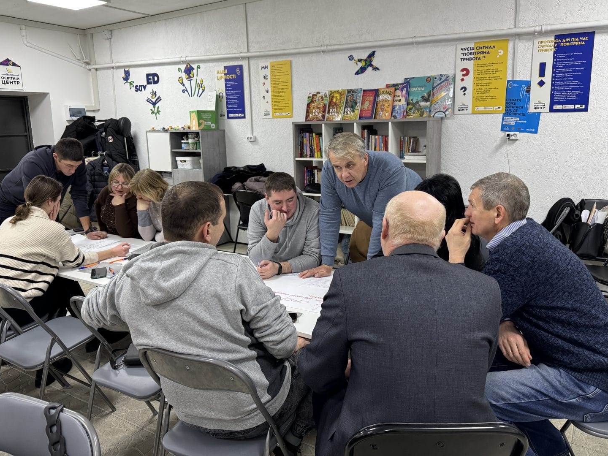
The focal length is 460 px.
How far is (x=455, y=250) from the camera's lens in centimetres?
210

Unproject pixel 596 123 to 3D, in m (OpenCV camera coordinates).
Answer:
(2.53, -0.91, 3.97)

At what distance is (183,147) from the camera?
6149mm

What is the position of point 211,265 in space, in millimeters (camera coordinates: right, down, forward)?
(-285, 115, 1420)

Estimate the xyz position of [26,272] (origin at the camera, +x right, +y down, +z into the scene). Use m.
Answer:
(-1.51, 0.24, 2.52)

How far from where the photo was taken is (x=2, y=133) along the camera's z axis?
6736 mm

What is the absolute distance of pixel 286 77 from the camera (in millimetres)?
5510

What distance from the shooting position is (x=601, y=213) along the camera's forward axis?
3.80 metres

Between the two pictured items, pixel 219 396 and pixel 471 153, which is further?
pixel 471 153

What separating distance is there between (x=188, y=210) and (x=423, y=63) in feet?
12.7

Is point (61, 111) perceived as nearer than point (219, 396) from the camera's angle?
No

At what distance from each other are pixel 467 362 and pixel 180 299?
82 centimetres

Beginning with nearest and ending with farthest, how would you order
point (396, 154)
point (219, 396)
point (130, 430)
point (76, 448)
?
point (76, 448)
point (219, 396)
point (130, 430)
point (396, 154)

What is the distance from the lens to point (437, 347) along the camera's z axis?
114cm

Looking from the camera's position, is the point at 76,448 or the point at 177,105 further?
the point at 177,105

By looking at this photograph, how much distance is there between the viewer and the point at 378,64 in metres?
4.87

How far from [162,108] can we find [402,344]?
6.23m

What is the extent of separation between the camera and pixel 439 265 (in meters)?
1.22

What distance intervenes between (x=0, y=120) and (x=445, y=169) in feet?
20.4

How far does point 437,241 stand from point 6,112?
742 cm

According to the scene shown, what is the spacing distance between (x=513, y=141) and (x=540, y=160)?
0.30 meters

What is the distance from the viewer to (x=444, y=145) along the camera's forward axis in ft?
15.3

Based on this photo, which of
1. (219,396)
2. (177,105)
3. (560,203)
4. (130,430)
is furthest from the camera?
(177,105)
